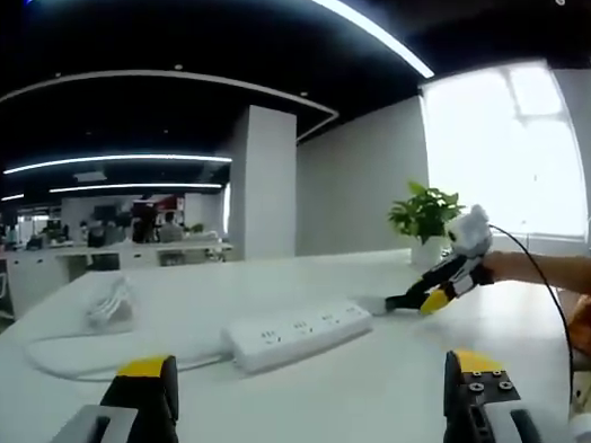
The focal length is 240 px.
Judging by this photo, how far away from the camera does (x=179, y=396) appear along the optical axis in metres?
0.157

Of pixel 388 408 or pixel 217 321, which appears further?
pixel 217 321

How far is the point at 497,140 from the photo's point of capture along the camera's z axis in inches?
59.97

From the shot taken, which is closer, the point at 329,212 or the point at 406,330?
the point at 406,330

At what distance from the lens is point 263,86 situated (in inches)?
102.13

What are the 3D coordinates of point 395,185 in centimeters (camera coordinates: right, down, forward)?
(113.3, -43.1, 254.5)

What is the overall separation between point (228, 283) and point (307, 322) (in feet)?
1.336

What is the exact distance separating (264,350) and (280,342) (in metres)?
0.023

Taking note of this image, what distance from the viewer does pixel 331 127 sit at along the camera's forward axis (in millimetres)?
3480

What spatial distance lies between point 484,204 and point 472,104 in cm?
103.6

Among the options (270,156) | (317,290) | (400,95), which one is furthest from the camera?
(270,156)

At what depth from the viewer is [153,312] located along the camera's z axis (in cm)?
36.9

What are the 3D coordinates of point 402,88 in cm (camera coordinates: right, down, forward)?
(127.0, -167.3, 239.2)

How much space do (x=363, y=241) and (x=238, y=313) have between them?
8.871 ft

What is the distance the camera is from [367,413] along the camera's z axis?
5.59 inches

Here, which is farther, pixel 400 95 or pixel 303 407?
pixel 400 95

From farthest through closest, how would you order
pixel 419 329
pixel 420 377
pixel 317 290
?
pixel 317 290 → pixel 419 329 → pixel 420 377

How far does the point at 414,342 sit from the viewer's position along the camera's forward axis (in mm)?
261

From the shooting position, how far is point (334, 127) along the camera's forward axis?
3.412 m

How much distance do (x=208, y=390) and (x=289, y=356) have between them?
10.1 centimetres

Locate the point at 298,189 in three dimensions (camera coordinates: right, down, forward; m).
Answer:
(0.047, -0.550, 4.134)

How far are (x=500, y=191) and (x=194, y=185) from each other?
517.7 centimetres

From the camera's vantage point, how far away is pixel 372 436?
11.3 cm
